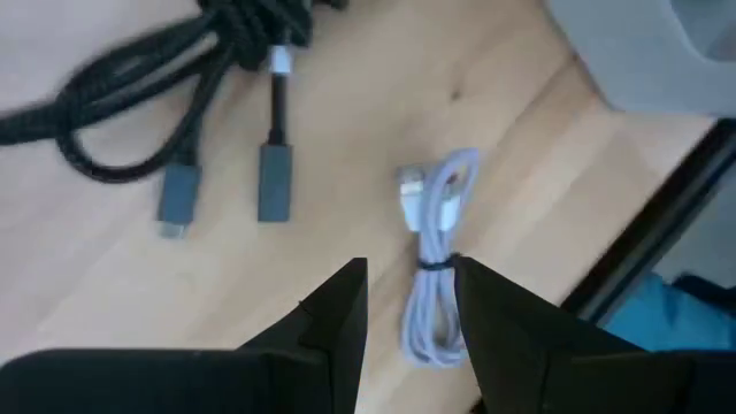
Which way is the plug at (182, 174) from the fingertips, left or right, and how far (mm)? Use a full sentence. To be in line with the plug at (182, 174), the fingertips should slide 87 millimeters to the left.
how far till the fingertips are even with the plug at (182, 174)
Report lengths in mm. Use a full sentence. Ignoring sideways offset, the plug at (182, 174) is ahead of the fingertips along the gripper's axis by 49 millimeters.
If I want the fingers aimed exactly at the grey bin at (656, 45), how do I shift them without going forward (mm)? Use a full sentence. For a straight-on approach to the grey bin, shift the end effector 98 millimeters to the right and 67 millimeters up.
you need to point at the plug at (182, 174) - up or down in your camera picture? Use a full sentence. To be aimed dead at the plug at (182, 174), I should move in my camera view up.
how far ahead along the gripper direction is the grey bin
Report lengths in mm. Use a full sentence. Moving straight along its axis, the tool tip reaches the level of the grey bin after 58 millimeters.
